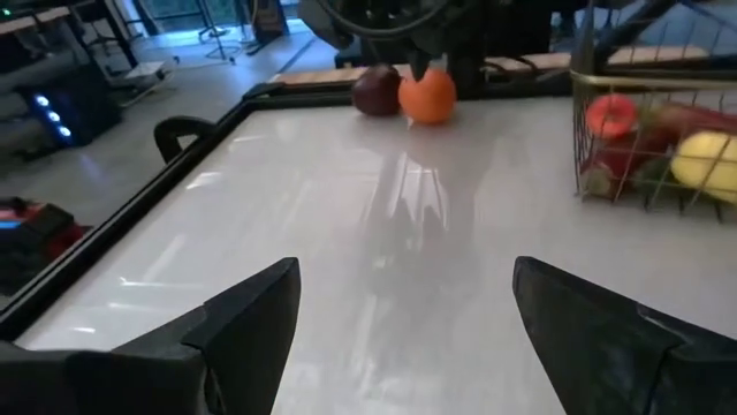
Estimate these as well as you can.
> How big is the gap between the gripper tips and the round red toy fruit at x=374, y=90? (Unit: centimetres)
44.9 cm.
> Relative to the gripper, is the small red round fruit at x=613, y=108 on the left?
Nope.
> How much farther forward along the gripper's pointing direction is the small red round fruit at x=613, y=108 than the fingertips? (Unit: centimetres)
26.5 cm.
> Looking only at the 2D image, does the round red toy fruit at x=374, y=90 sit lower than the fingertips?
Nope.
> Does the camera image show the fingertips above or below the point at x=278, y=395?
Above.
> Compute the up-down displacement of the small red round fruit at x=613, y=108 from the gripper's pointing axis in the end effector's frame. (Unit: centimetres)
Up: 2.7 cm.
